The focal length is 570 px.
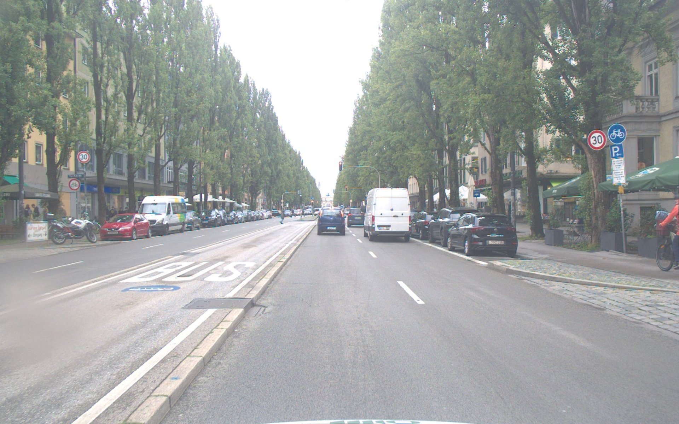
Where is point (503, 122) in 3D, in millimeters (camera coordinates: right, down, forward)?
(7918, -4113, 28605)

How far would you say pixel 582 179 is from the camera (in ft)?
70.3

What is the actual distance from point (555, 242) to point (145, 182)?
164ft

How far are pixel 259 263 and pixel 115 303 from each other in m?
6.53

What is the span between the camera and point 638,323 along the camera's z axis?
783 cm

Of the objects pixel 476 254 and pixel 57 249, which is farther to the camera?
pixel 57 249

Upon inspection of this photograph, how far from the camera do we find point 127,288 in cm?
1036

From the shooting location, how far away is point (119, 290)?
10.1m

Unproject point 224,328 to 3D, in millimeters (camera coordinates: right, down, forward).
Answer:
(-1457, 1372, 6868)

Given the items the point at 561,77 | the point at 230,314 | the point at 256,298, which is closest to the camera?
the point at 230,314

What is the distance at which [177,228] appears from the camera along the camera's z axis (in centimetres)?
4010

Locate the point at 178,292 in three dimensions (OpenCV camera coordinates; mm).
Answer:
(-2850, 1366, 9768)

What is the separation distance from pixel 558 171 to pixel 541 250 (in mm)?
26453

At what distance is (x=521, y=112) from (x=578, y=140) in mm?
3488

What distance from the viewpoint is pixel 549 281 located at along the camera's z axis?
1216 cm

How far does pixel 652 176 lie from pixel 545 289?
8155 millimetres

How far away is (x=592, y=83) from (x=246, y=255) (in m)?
13.4

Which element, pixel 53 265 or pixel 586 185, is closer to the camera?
pixel 53 265

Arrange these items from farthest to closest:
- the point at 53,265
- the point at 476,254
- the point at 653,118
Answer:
the point at 653,118 > the point at 476,254 > the point at 53,265

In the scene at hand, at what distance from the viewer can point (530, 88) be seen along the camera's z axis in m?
23.2

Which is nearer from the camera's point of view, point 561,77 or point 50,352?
point 50,352

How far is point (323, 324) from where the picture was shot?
7.67 metres

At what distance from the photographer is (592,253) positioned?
18.1m
